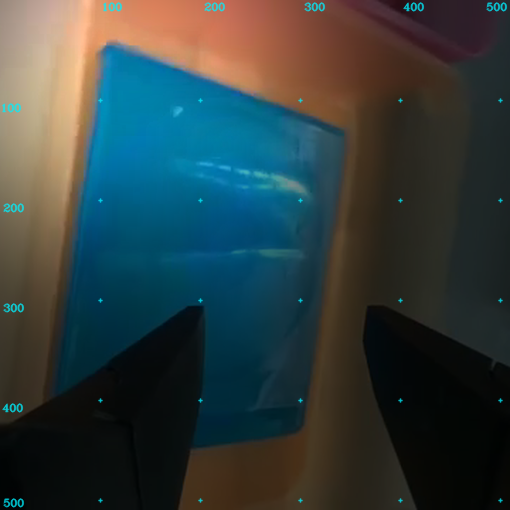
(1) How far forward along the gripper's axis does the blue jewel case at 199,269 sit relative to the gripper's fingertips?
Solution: 0.108 m
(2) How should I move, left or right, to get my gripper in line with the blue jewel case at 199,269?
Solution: Left
